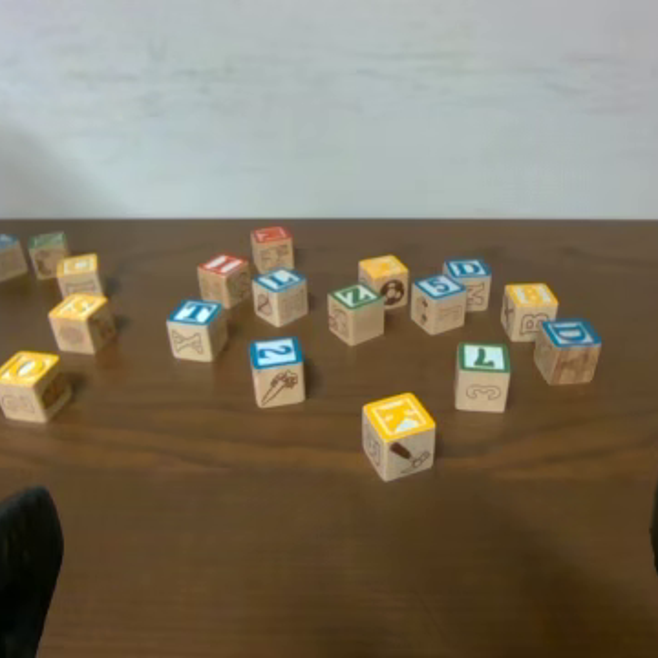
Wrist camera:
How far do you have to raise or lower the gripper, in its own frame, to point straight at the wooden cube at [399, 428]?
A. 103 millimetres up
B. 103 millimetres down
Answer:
B
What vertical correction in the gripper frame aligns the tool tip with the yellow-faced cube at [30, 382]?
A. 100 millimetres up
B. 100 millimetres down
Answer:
B
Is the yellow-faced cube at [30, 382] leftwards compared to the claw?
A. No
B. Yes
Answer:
B
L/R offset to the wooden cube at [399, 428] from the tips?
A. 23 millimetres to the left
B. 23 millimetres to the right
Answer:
B
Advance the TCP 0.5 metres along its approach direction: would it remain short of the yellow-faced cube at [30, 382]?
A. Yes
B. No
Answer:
B
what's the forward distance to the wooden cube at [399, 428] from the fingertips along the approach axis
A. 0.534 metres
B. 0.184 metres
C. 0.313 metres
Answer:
B
